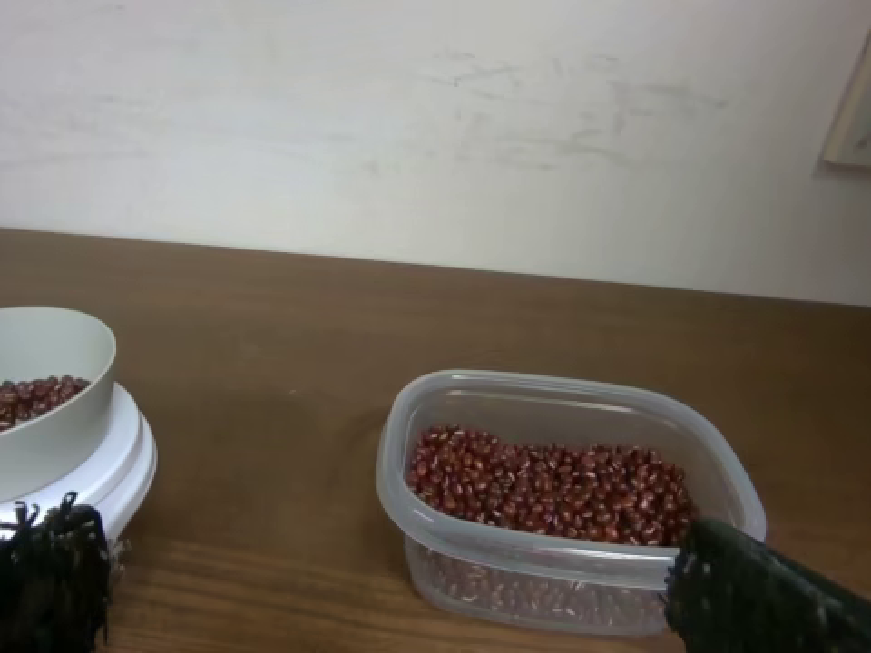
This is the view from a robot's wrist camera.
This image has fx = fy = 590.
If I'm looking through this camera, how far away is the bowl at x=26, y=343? 0.329m
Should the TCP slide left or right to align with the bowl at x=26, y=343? left
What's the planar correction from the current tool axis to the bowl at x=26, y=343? left 0.210m and down 0.075m
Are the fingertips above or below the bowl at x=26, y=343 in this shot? below
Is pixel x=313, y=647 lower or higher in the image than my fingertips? lower
